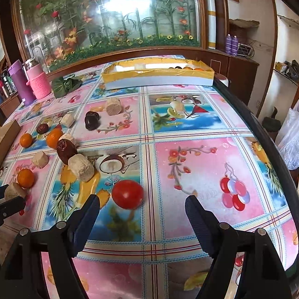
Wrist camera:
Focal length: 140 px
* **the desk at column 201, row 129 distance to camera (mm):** 216
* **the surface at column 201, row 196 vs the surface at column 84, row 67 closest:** surface at column 201, row 196
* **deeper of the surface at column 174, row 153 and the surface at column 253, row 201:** surface at column 174, row 153
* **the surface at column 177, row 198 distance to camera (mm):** 142
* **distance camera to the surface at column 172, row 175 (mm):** 164
